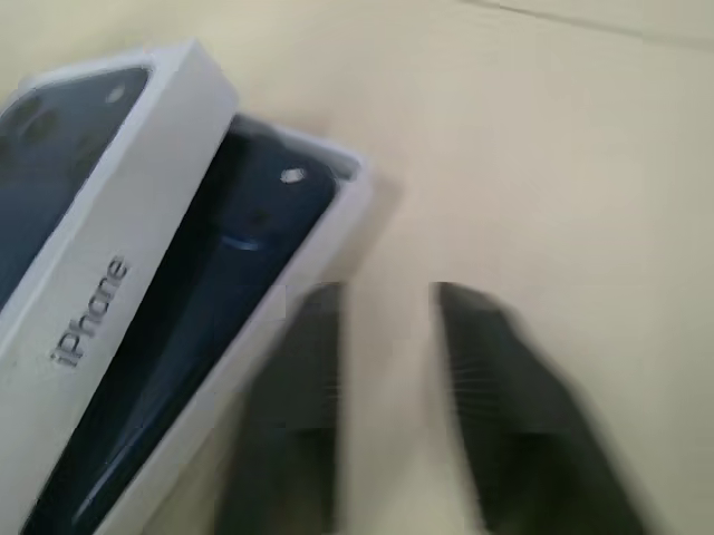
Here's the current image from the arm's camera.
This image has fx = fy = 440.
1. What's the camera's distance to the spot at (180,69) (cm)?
Somewhere near 12.8 centimeters.
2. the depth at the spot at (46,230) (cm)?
Roughly 10.8 centimeters.
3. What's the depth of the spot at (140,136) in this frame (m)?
Around 0.117 meters.
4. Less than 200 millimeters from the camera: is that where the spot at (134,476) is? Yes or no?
Yes.
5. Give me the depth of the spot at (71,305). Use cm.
10.4 centimeters from the camera.
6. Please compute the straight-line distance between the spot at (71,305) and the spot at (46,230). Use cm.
~2.1 centimeters
